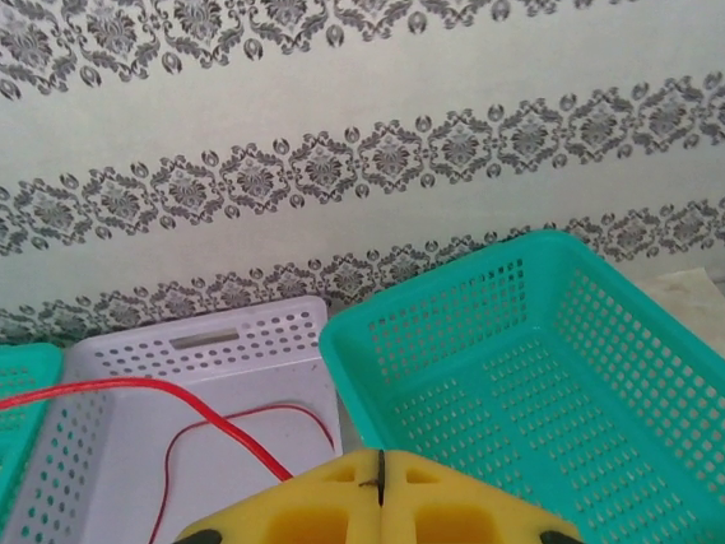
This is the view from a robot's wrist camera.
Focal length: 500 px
- Estimate the distance from the camera to the point at (101, 269). A rough figure will do.
- 49cm
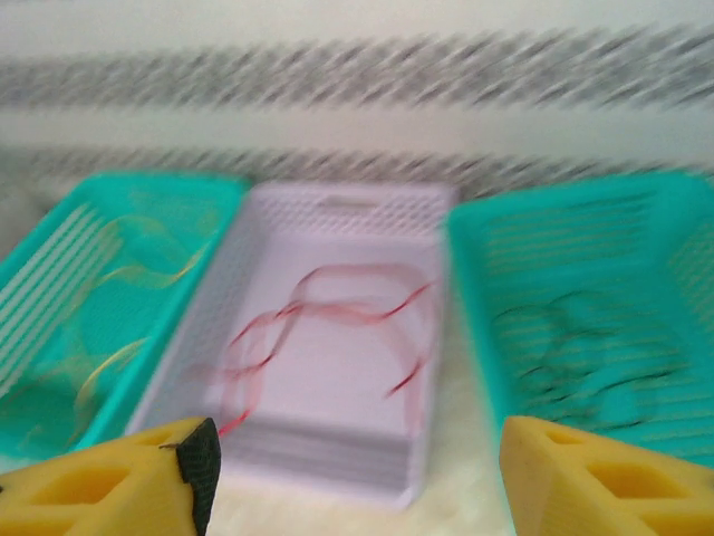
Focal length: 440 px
- Estimate the distance from the camera to the point at (36, 497). A rough figure will do.
- 6cm
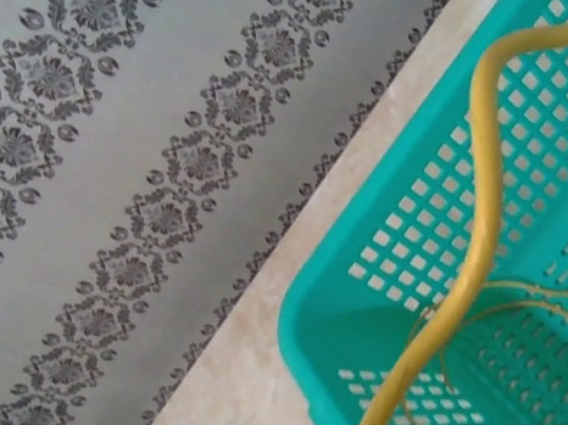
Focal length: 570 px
- Estimate the distance from the camera to the point at (252, 95). A rough figure will do.
- 50cm
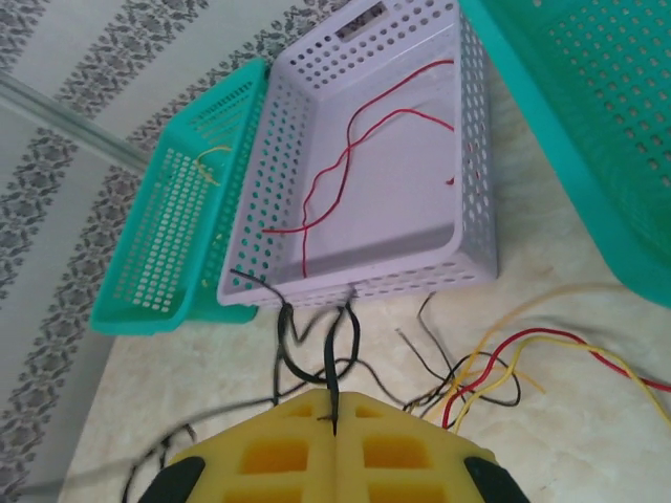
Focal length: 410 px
- Estimate the distance from the camera to the point at (79, 462). A rough figure will do.
- 64cm
